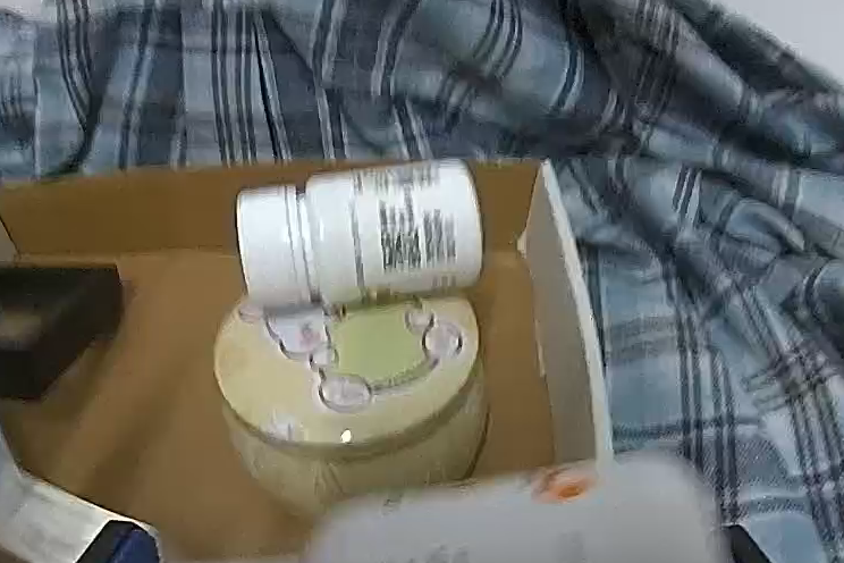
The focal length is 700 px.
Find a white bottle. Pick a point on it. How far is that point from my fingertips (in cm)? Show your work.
Where the fingertips would meet: pixel (424, 528), depth ≈ 12.9 cm
White bottle: pixel (380, 230), depth ≈ 16.1 cm
Forward = object depth - fingertip depth = 16.1 - 12.9 = 3.2 cm
Right of the fingertips ≈ -1.0 cm
Down from the fingertips ≈ -6.1 cm
Distance = √(forward² + right² + down²) = √(3.2² + (-1.0)² + (-6.1)²) = 7.0 cm
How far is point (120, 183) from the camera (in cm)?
25.1
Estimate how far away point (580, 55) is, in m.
0.259
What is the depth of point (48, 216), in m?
0.261
